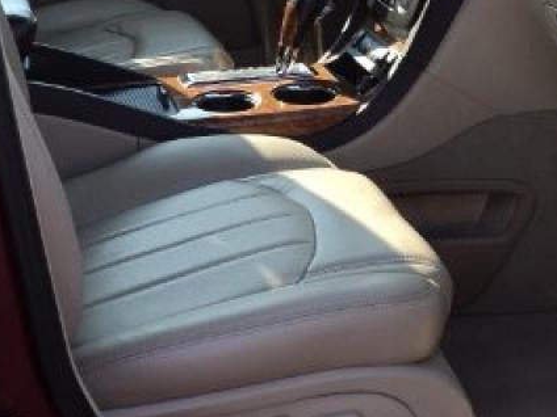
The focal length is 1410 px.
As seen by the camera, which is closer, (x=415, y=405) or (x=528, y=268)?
(x=415, y=405)

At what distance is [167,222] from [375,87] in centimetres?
79

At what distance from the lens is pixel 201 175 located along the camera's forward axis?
2283 mm

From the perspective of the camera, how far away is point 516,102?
2603mm

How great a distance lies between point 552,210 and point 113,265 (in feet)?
3.37

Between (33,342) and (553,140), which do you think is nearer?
(33,342)

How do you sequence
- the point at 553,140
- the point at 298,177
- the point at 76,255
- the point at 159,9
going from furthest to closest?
the point at 159,9 → the point at 553,140 → the point at 298,177 → the point at 76,255

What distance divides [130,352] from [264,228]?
33 centimetres

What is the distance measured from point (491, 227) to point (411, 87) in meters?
0.30

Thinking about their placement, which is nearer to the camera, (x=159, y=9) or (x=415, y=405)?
(x=415, y=405)

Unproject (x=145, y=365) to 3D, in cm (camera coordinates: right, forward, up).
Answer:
(-16, 170, -19)

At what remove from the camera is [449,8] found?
2.60m

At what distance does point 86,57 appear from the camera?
284 centimetres

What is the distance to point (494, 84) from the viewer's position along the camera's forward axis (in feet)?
8.53

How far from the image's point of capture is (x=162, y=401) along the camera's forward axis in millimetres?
1725

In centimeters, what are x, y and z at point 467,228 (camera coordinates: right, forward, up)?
(35, 265, -4)

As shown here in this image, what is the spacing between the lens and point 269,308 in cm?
175

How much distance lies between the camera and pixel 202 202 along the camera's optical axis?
6.86 ft

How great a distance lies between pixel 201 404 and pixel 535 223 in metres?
1.09

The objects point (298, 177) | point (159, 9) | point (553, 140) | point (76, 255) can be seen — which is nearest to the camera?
point (76, 255)

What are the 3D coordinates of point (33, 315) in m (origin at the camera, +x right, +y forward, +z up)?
(-0.24, 1.42, -0.11)

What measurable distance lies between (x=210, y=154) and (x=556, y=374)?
2.38 feet

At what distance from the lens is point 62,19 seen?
3455 millimetres
